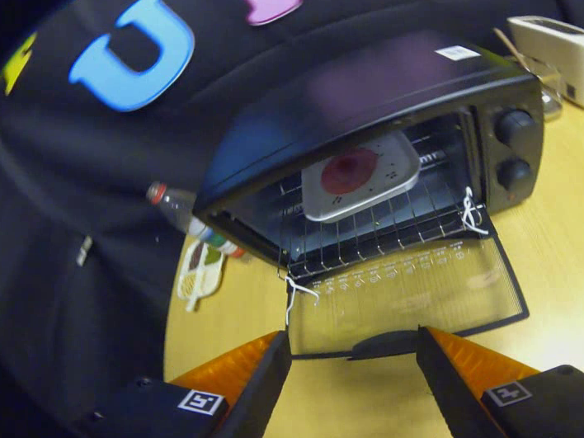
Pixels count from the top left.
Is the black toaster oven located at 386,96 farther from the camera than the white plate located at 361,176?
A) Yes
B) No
B)
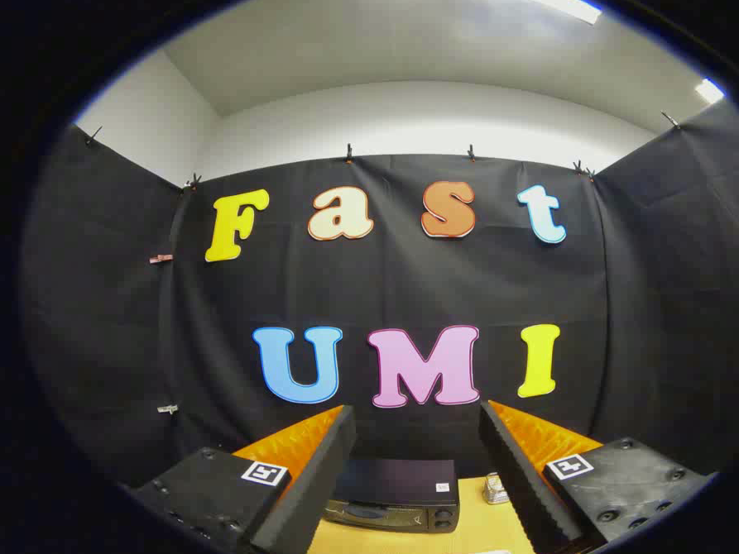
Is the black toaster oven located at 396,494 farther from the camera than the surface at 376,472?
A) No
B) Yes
A)
